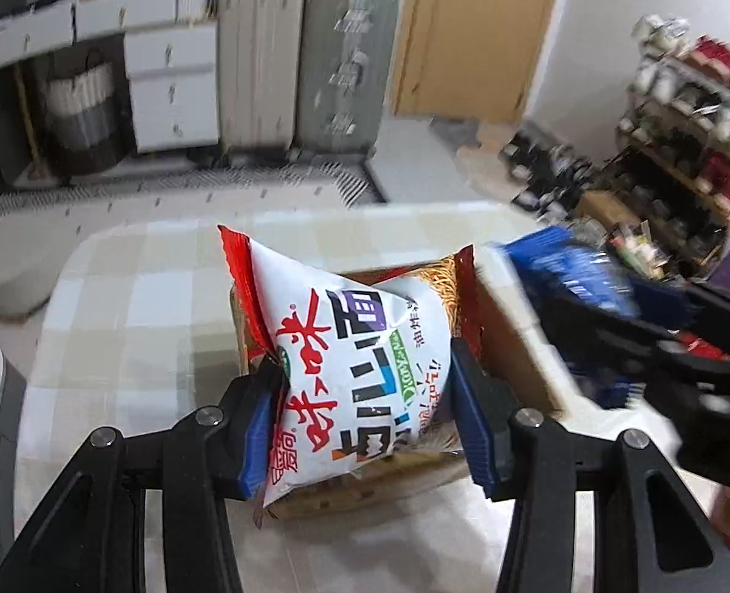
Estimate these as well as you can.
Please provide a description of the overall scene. A black gripper with blue pads holds a white and red snack packet above a cardboard box on a table with a checked covering. Another dark gripper and a blue packet appear blurred on the right. Cabinets, a wooden door and a rack filled with shoes are visible in the background.
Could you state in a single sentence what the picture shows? The picture shows a gripper grasping a packaged snack over a box on a table inside a room.
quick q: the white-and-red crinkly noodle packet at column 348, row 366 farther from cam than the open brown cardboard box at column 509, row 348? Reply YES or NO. NO
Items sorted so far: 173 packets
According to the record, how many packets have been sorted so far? 173 packets
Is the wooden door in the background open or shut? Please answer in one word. Shut
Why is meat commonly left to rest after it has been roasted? Resting allows the juices to redistribute, so that the meat stays moist when it is carved.
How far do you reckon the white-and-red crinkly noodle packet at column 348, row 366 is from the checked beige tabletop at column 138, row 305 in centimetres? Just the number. 41.8
